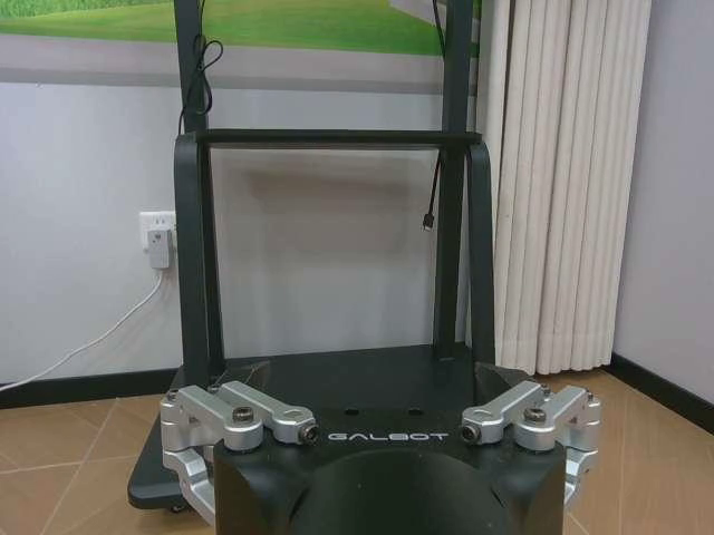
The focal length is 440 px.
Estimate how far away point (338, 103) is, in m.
0.964
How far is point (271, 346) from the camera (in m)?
1.066
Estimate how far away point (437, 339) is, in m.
1.011
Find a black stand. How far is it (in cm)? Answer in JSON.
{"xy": [417, 376], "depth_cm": 94.3}
